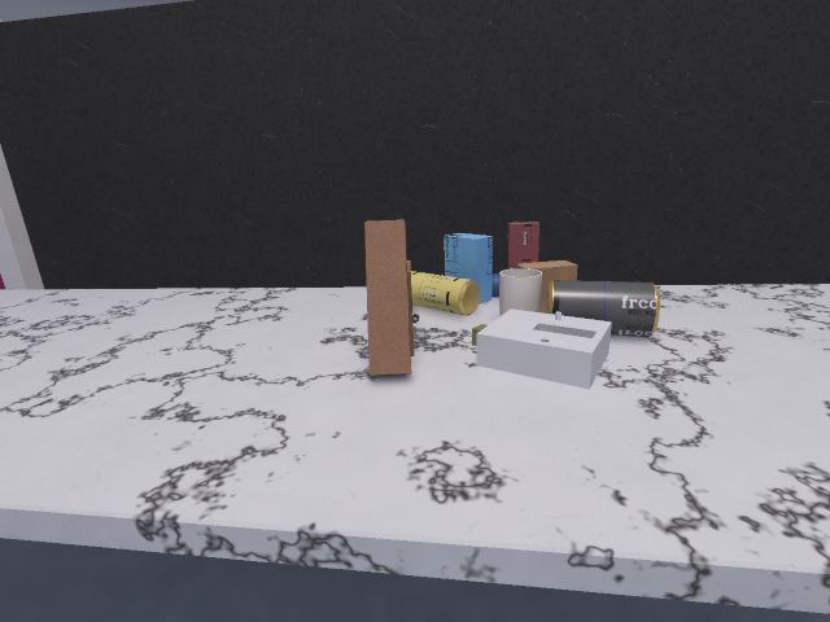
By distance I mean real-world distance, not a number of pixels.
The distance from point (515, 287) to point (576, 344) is 15 cm.
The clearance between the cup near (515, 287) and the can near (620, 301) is 1 cm.
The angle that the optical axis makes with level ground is 17 deg.
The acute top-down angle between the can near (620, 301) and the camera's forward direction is 73 deg.
